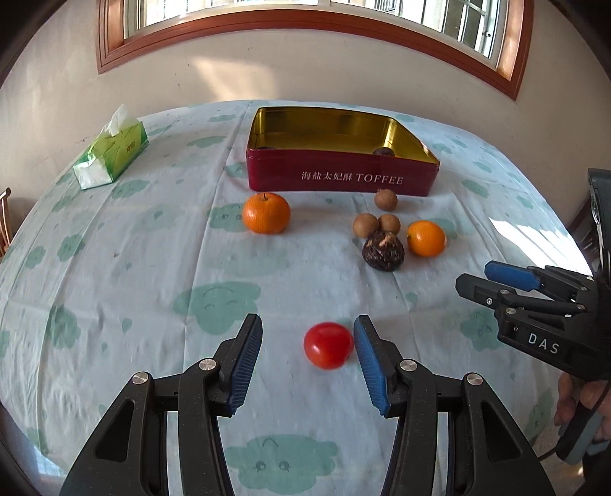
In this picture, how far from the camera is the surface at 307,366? ~0.144 m.
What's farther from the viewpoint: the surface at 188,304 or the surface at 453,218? The surface at 453,218.
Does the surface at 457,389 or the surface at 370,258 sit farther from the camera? The surface at 370,258.
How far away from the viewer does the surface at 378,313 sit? ~0.170 m.
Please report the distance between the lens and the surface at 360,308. ~0.173 m.
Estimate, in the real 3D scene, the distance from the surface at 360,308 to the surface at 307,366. ~0.060 m.
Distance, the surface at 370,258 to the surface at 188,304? ~0.150 m.
